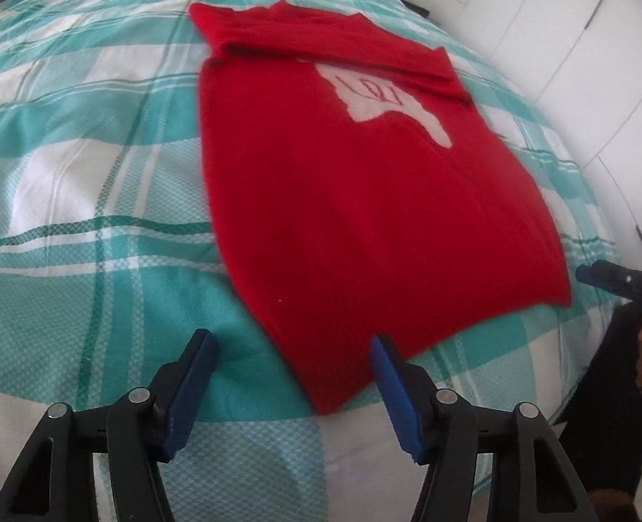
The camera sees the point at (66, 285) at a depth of 10.1 cm.
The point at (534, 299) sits 19.4 cm from the camera.
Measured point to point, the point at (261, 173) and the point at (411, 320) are 11.2 cm apart.
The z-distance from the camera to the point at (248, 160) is 16.2 cm.
